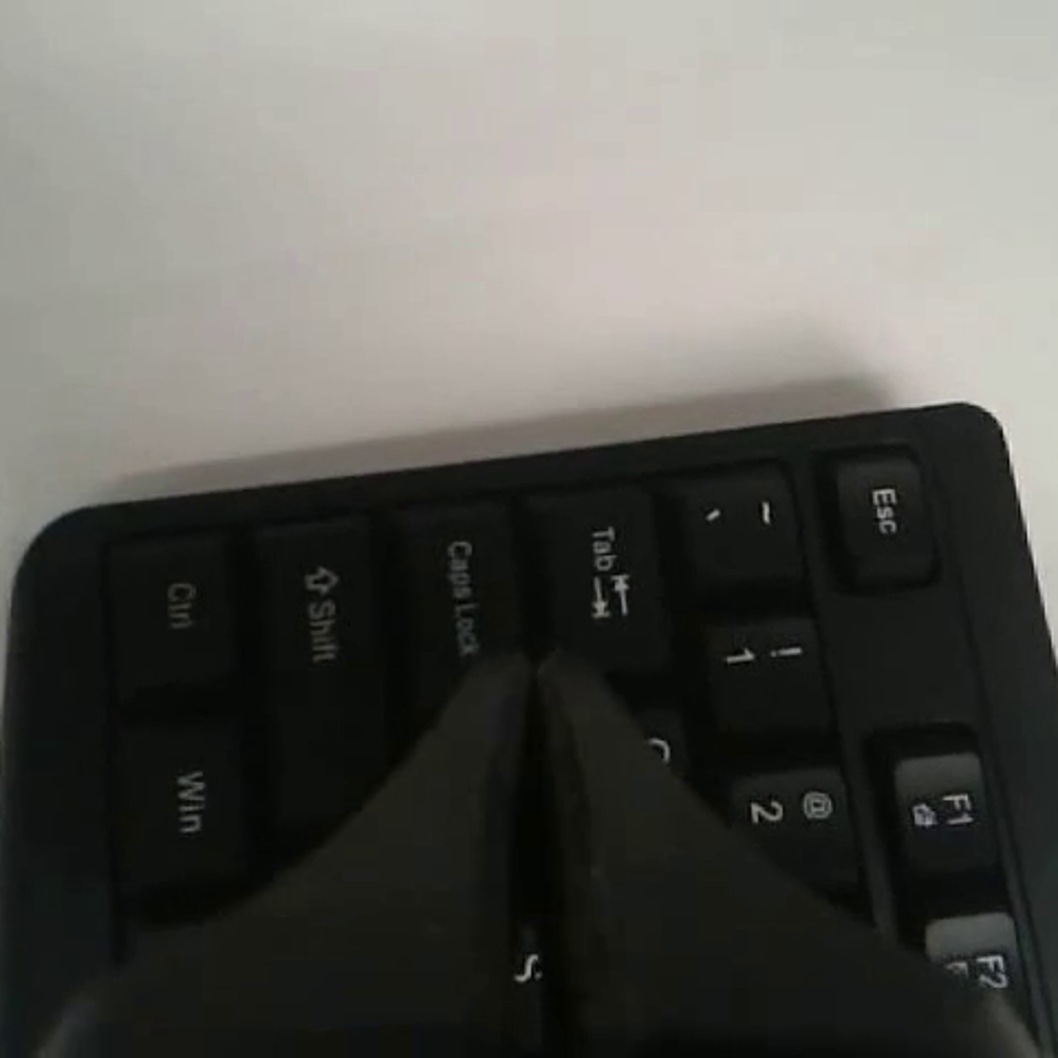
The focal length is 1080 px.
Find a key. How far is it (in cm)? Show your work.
Location: (596, 534)
Endpoints: (590, 493), (613, 670)
Apparent size = √((613 - 590)² + (670 - 493)²) = 178 px
Physical size ≈ 2.4 cm
Distance from the camera = focal length · physical size / apparent size = 1080 · 2.4 / 178 = 14.6 cm
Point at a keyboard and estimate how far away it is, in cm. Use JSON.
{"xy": [801, 596], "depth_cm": 14.3}
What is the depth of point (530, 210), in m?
0.175
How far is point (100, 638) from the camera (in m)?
0.146
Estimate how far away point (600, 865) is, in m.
0.073
